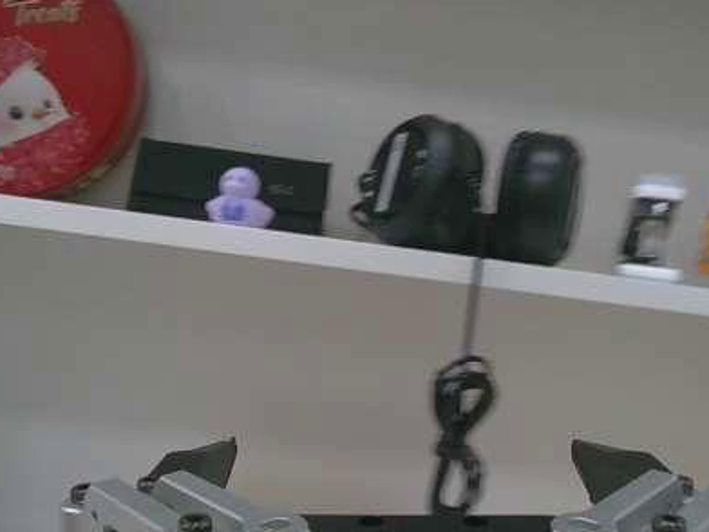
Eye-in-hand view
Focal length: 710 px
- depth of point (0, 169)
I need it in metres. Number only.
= 0.607
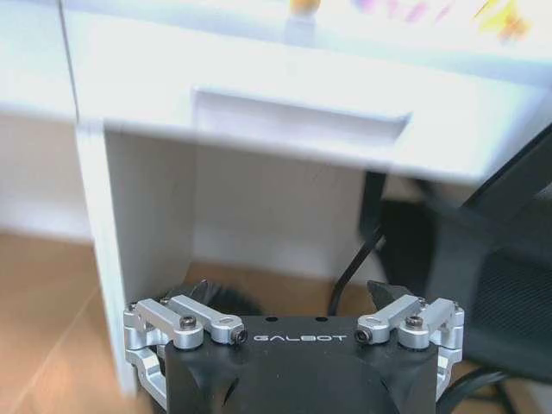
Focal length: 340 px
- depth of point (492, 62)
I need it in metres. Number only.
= 0.320
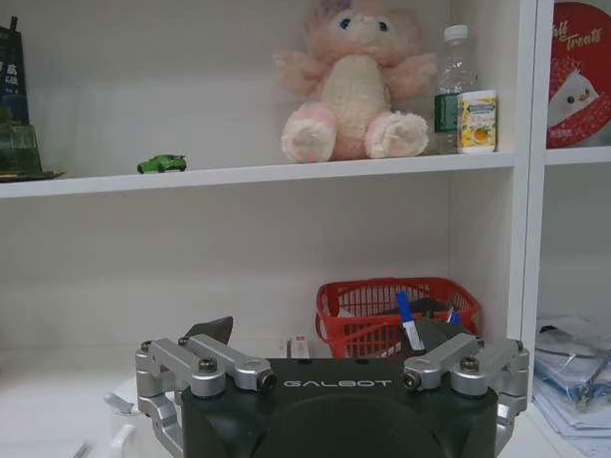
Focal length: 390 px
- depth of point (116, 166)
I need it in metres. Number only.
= 0.734
